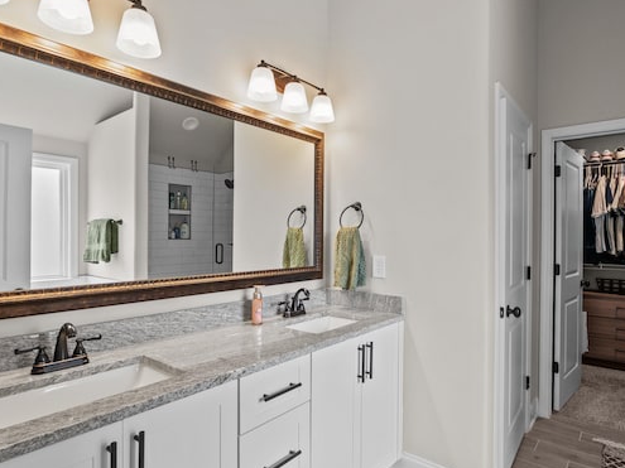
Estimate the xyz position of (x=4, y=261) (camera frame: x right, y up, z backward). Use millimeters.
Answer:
(-971, -89, -1357)

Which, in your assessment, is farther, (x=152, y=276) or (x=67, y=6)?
(x=152, y=276)

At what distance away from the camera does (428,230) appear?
7.10 feet

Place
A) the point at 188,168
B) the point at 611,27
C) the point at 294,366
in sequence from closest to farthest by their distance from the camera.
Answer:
the point at 294,366 < the point at 188,168 < the point at 611,27

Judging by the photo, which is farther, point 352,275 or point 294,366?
point 352,275

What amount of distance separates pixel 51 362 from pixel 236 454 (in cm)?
66

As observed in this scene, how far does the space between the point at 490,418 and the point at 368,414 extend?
0.63 metres

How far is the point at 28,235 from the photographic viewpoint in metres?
1.41

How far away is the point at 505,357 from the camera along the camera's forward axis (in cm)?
217

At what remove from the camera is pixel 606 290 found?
13.7ft

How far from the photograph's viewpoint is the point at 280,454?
152cm

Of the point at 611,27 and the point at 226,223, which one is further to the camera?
the point at 611,27

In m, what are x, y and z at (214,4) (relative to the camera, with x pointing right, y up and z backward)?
(-0.46, 1.08, -1.98)

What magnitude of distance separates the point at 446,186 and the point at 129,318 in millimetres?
1589

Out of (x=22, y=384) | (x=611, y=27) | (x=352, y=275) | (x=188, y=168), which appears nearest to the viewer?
(x=22, y=384)

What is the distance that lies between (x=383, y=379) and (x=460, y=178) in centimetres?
110

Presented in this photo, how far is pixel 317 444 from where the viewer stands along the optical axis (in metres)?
1.70

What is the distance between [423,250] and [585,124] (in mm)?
1743

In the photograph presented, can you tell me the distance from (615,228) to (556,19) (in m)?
2.31

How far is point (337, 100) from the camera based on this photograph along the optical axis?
101 inches

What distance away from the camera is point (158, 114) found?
181 cm

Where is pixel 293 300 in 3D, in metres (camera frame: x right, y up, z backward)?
(-0.10, -0.37, -2.26)

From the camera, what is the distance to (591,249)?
4.34 meters
